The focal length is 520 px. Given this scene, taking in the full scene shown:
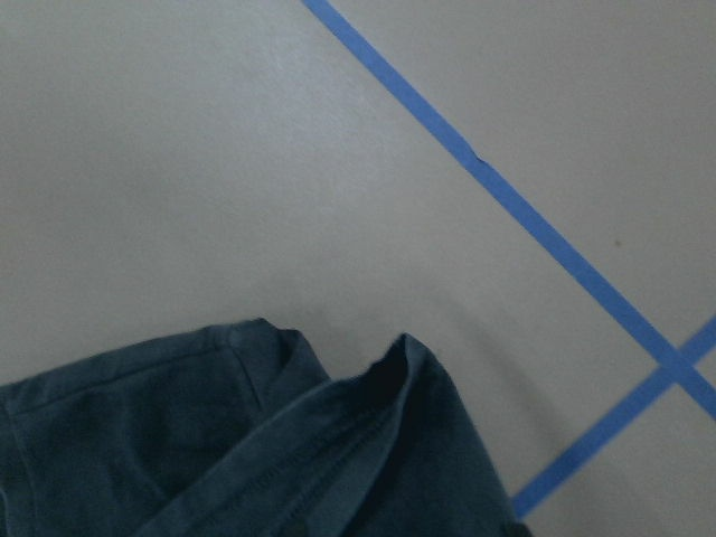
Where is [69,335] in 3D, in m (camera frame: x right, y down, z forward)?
(-0.148, 0.035, 0.265)

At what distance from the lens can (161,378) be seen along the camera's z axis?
9.80 inches

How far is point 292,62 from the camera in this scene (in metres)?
0.28

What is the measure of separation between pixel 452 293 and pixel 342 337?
57 mm

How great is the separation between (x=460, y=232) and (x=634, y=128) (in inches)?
3.82

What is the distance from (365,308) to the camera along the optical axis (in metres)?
0.25

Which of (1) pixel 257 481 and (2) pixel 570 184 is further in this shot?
(2) pixel 570 184

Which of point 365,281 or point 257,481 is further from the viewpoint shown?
point 365,281

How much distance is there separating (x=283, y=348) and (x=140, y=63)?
17.8 centimetres

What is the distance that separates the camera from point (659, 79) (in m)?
0.25

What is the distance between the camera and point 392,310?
25.0 centimetres

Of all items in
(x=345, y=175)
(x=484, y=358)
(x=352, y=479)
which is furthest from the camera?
(x=345, y=175)

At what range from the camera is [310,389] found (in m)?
0.24

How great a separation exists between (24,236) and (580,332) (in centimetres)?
28.9

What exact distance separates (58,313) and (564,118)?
0.900 feet

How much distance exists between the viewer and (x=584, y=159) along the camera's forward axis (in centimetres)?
24.9

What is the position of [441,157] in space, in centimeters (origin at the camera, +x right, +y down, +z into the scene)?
(4.1, -5.5, 25.8)

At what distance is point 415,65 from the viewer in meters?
0.27

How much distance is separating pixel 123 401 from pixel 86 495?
48 mm

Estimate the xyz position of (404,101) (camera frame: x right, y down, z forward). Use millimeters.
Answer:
(23, -85, 264)

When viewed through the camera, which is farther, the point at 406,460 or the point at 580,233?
the point at 580,233

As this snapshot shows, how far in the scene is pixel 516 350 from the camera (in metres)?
0.24

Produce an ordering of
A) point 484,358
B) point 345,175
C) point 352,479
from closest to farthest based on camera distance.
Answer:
point 352,479 < point 484,358 < point 345,175
